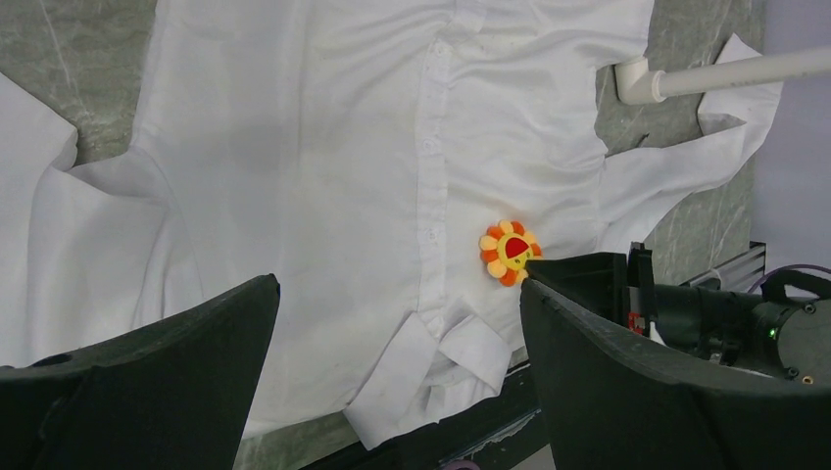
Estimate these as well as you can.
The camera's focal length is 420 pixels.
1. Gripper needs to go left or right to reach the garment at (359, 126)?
Left.
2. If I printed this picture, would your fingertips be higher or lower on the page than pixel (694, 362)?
Higher.
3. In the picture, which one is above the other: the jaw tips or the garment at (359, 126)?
The garment at (359, 126).
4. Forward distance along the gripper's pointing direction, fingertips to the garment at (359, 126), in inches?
7.6 in.
